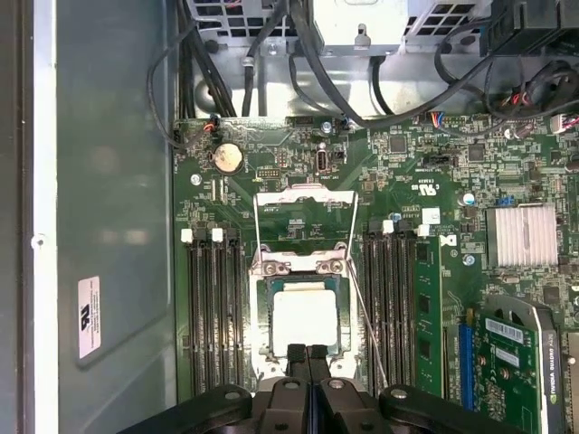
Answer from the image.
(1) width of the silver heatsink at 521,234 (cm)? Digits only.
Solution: 4.8
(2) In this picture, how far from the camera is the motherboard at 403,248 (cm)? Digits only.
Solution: 25.4
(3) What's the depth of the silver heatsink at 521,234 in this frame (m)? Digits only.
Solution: 0.252
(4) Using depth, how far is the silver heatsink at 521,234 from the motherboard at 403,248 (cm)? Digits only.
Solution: 8.4
